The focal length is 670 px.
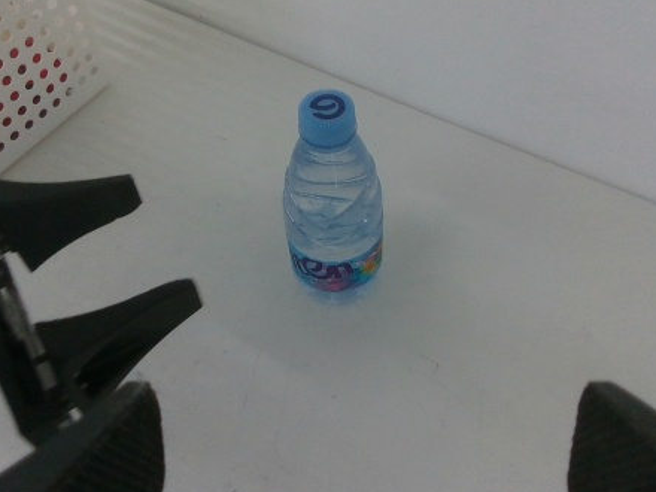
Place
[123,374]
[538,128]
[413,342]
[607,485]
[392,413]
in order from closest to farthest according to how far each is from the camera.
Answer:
[607,485]
[123,374]
[392,413]
[413,342]
[538,128]

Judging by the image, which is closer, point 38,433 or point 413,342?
point 38,433

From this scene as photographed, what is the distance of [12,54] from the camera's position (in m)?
0.507

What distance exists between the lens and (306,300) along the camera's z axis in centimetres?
48.3

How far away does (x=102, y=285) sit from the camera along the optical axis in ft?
1.613

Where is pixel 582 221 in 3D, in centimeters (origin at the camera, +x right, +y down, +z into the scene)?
(19.5, -1.9, 52.1)

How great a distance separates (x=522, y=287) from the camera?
0.487m

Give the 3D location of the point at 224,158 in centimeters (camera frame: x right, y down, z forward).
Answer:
(-8.7, -7.4, 56.8)

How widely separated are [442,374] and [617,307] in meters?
0.137

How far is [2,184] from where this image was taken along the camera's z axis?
328mm

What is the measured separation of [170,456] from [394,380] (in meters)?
0.150

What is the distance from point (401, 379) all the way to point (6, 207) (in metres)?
0.259

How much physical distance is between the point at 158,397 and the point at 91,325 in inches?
6.37

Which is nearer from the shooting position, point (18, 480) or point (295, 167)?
point (18, 480)

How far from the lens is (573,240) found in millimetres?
510

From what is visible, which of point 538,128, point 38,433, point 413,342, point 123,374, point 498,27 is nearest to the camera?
point 38,433

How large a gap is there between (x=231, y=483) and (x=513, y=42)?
362 millimetres

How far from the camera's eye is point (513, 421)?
1.396ft

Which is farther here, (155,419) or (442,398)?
(442,398)

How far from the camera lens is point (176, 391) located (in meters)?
0.441

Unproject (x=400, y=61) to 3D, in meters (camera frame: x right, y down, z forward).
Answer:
(0.061, -0.155, 0.572)

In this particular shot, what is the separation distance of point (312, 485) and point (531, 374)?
0.161 metres

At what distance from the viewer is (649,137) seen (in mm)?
490
